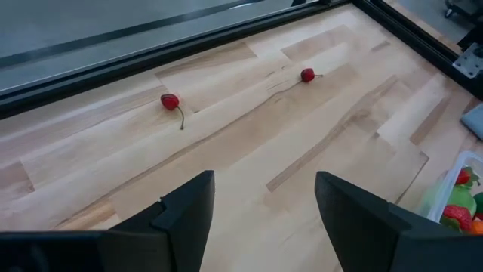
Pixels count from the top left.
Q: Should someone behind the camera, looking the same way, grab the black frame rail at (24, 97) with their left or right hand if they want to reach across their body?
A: right
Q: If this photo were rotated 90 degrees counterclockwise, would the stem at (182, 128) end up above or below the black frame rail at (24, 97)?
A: above
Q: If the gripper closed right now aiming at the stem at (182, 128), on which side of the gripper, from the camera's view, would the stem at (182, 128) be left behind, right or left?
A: left
